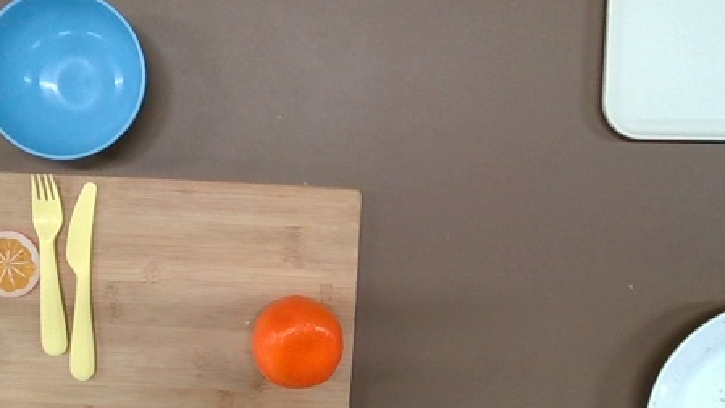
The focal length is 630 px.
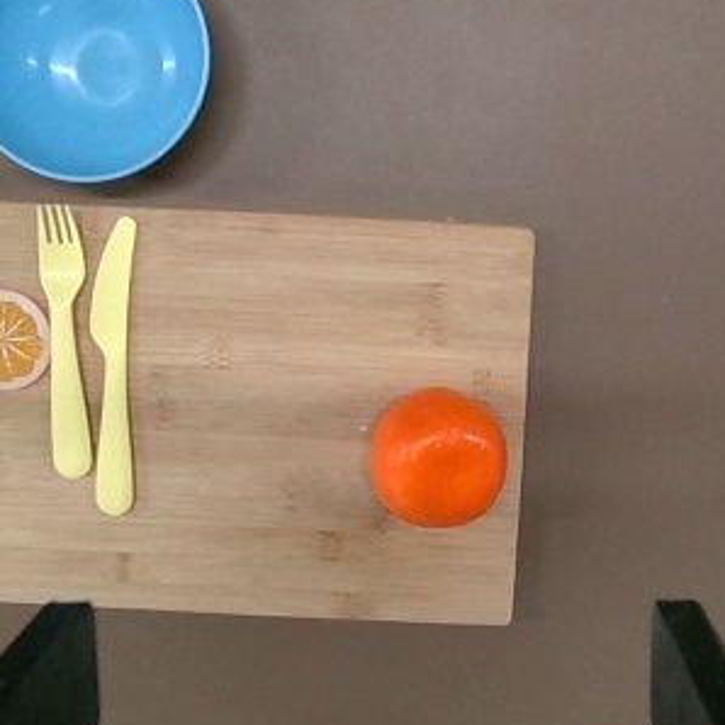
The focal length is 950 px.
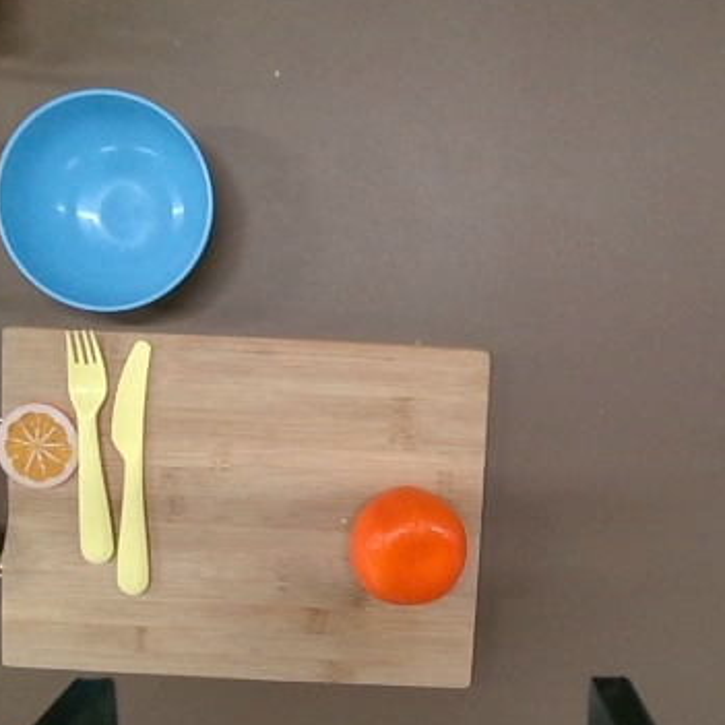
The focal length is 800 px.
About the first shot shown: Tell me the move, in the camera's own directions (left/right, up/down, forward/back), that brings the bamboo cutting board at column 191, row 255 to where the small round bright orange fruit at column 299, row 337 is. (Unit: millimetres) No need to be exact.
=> 94 millimetres to the right, then 60 millimetres down, then 61 millimetres back
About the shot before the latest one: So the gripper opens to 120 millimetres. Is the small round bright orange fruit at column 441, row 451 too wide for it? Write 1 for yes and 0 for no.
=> 0
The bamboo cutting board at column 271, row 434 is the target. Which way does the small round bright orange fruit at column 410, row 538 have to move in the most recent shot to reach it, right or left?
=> left
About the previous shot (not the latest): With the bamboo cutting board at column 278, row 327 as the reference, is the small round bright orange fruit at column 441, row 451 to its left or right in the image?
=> right
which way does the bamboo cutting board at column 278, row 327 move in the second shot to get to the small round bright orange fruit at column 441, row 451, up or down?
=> down
